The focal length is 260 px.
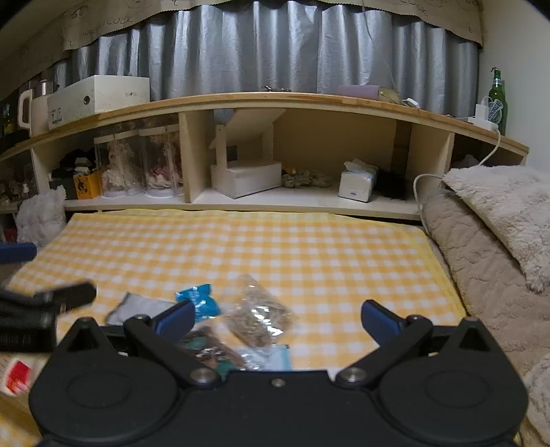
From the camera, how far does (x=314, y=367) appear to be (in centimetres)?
31.7

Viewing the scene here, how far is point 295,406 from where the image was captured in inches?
1.83

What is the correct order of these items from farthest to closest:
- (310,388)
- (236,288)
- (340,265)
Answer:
(340,265)
(236,288)
(310,388)

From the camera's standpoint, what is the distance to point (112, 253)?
19.66 inches

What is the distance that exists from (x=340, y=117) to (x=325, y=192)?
262 millimetres

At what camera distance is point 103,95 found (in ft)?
1.705

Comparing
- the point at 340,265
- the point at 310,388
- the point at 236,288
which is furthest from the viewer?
the point at 340,265

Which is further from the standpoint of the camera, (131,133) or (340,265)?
(131,133)

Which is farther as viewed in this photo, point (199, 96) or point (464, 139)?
point (464, 139)

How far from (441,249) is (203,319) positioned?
21.45 inches

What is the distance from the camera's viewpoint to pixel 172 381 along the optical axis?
0.050 meters

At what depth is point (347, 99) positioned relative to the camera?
51.3 cm

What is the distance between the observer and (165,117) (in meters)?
0.614

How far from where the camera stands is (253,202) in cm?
67.9

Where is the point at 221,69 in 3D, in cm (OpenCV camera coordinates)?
(-21.2, -61.1, 75.8)

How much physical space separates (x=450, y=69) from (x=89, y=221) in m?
1.366

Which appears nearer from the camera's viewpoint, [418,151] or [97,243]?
[97,243]

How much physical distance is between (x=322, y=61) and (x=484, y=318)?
2.883ft

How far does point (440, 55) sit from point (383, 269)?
84.7 cm

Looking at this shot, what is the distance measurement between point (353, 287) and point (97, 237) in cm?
62.3

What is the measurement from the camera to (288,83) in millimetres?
761

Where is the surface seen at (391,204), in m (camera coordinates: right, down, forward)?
(0.329, -0.102, 0.703)

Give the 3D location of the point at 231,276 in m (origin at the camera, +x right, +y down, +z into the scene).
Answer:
(-0.092, 0.070, 0.471)
